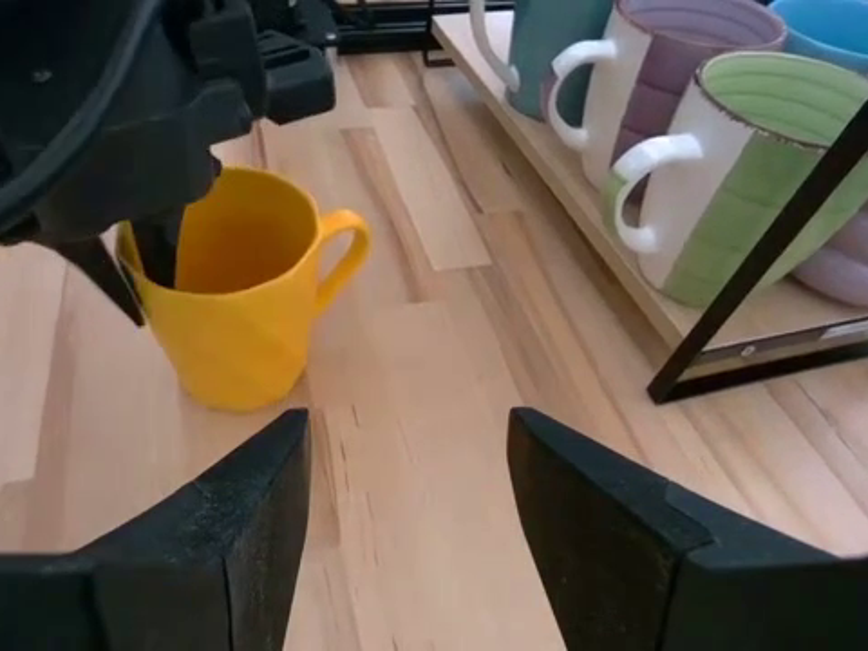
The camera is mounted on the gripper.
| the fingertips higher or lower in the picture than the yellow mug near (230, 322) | Lower |
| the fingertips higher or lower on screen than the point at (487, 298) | Lower |
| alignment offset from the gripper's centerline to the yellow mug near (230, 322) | Left by 6.6 cm / down by 2.9 cm |
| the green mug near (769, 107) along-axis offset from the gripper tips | 20.1 cm |
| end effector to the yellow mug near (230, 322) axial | 13.5 cm |
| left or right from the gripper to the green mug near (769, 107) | Right |
